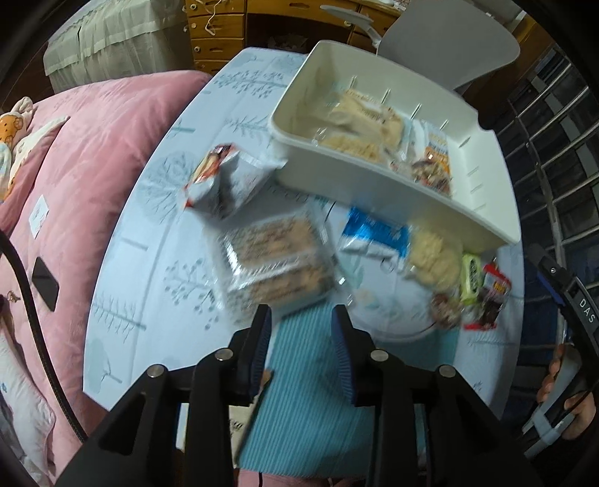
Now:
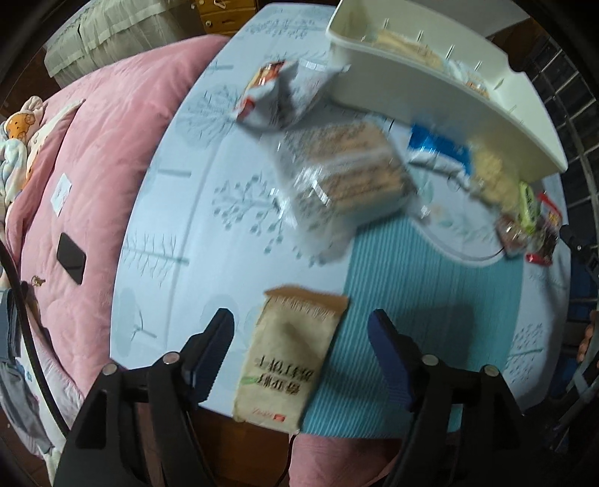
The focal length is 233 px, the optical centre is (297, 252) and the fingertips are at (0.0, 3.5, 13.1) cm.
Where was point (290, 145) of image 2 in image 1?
[223, 247]
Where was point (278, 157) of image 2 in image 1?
[215, 251]
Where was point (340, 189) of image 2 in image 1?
[259, 294]
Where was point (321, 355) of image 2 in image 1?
[248, 413]
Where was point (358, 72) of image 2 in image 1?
[298, 164]
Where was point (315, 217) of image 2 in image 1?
[239, 314]
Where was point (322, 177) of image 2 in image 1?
[245, 283]
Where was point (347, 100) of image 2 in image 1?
[290, 183]
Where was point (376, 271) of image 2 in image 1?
[298, 350]
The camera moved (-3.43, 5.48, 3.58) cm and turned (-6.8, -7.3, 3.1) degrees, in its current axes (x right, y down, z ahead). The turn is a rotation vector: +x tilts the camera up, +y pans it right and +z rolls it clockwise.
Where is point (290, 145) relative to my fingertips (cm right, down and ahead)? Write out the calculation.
In image 1: (223, 247)
Lens distortion: too large to triangulate
Estimated depth ≈ 16.1 cm
Right of the camera ≈ -0.5 cm
Down from the camera ≈ -8.0 cm
Offset = (right, down, depth) - fingertips = (-0.5, -8.0, 16.1) - (0.0, 3.5, 13.1) = (-0.5, -11.5, 3.0) cm
Between the fingers? no
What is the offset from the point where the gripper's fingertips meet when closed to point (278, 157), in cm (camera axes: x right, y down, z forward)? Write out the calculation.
In image 1: (215, 251)
Lens distortion: too large to triangulate
Estimated depth ≈ 17.2 cm
Right of the camera ≈ -1.5 cm
Down from the camera ≈ -7.5 cm
Offset = (right, down, depth) - fingertips = (-1.5, -7.5, 17.2) - (0.0, 3.5, 13.1) = (-1.5, -11.0, 4.1) cm
Between the fingers? no
